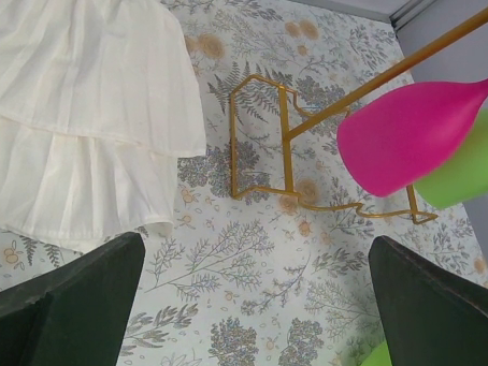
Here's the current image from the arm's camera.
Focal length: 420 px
Input: Suppose the left side of the image were blacked out. Would the part of the rack at x=413, y=60 be hidden?
Output: No
Input: Bucketing x into two bins where bin 0 is the left half, which does the part of the white cloth at x=52, y=47 fall in, column 1 or column 0?
Output: Column 0
